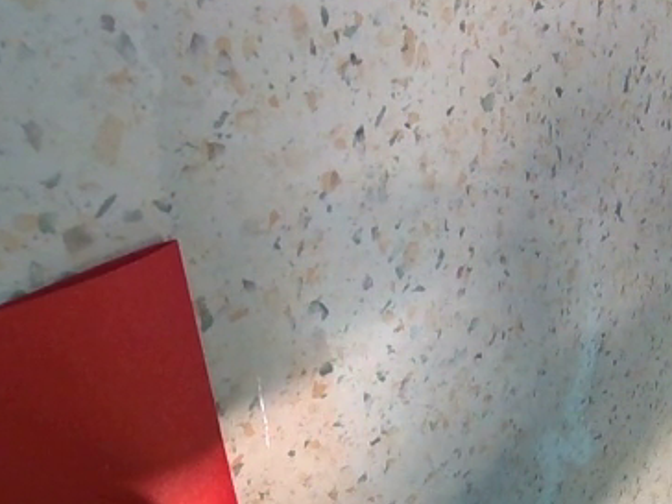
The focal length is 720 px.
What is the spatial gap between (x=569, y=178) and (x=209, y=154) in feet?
0.332

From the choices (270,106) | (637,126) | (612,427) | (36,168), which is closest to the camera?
(36,168)

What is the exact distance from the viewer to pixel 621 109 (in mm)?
179

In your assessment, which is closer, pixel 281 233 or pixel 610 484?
pixel 281 233

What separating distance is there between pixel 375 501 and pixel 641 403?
137mm

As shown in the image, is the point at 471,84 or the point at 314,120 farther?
the point at 471,84

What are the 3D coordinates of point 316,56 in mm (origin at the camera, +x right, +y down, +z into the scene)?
(-3, -27, 101)

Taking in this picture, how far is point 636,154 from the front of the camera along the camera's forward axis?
7.51 inches

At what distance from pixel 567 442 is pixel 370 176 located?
0.382 feet

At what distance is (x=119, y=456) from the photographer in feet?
0.280

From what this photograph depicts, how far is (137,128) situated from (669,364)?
0.221 metres

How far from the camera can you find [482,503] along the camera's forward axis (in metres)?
0.163

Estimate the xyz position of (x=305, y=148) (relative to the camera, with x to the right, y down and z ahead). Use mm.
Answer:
(-4, -15, 103)

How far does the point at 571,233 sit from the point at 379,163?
0.244ft

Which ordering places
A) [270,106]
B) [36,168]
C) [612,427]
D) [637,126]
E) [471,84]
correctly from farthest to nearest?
[612,427] > [637,126] > [471,84] > [270,106] > [36,168]

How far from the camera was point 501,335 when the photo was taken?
0.508 ft

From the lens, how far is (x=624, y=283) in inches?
7.94

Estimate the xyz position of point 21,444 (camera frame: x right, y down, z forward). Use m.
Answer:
(-0.034, 0.021, 0.076)

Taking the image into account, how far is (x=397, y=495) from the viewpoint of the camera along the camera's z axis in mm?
136

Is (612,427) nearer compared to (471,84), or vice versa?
(471,84)

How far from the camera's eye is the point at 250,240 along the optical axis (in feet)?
0.321

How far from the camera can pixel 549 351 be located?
17.4 cm

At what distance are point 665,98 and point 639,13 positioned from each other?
0.104ft
